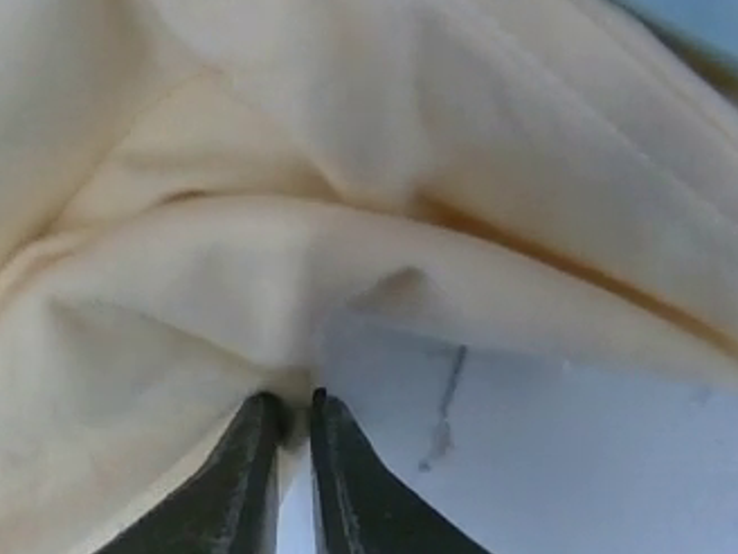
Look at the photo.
> Align with the pale yellow-cream cloth t-shirt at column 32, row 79: left or right?
A. left
B. right
A
> Find the depth of the pale yellow-cream cloth t-shirt.
A. 5 in
B. 3 in
A
